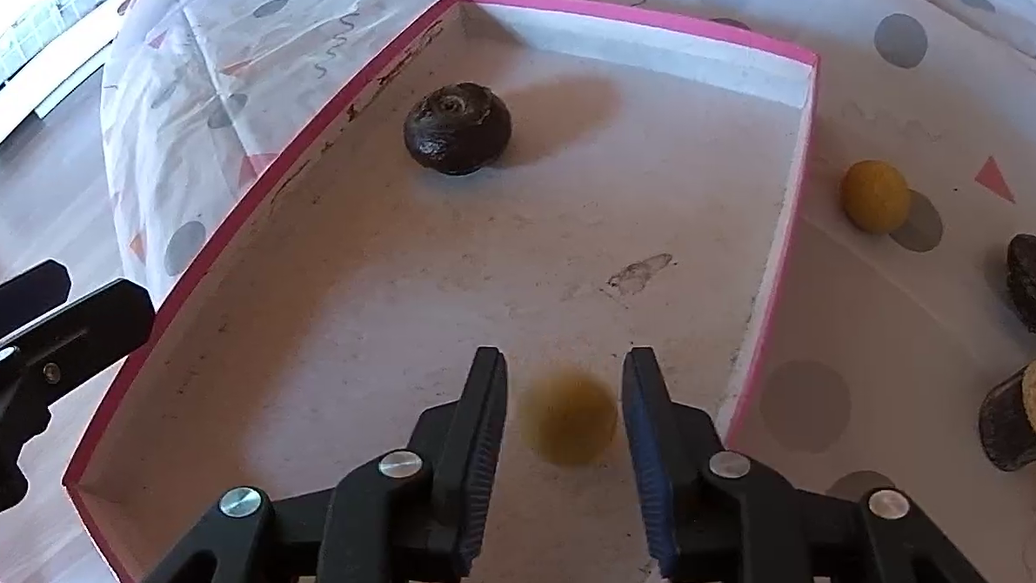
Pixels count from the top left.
- Which object would measure longer with a ruler, the small yellow fruit at pixel <567, 416> or the dark wrinkled fruit at pixel <458, 129>?
= dark wrinkled fruit
- Going from the small yellow fruit at pixel <567, 416> to the pink-rimmed tray at pixel <785, 223>, what are the camera-frame left/right, up/down and forward/back distances? In cm, please.
= 7.0 to the right, 5.1 up, 2.5 forward
- Which way does the small yellow fruit at pixel <567, 416> need to move relative to the camera to reach the dark wrinkled fruit at pixel <458, 129>, farther or closer?
= farther
- So in this shot, is the dark wrinkled fruit at pixel <458, 129> right or left of the pink-rimmed tray at pixel <785, 223>?
= left
- To get the dark wrinkled fruit at pixel <458, 129> onto the small yellow fruit at pixel <567, 416>, is the required image direction down or up?
= down
